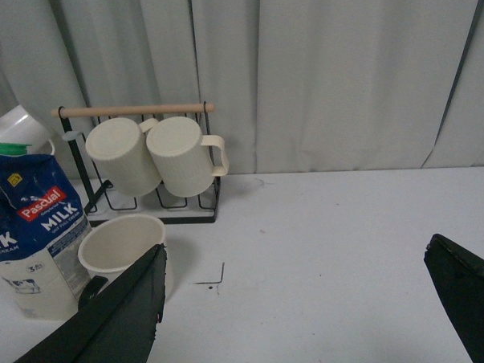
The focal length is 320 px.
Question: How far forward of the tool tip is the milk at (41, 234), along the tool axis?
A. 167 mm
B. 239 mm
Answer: A.

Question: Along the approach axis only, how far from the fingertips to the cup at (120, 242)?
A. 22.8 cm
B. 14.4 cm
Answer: A.

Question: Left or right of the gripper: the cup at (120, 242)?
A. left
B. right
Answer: A.

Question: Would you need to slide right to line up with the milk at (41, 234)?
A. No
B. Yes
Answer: A.

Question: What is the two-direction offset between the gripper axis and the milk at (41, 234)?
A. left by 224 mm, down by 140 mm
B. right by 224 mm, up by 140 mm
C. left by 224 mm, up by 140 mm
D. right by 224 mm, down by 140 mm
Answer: A.

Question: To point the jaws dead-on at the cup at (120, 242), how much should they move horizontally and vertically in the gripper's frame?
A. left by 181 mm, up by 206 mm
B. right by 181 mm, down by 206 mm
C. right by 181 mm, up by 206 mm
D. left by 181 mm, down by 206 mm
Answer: D.

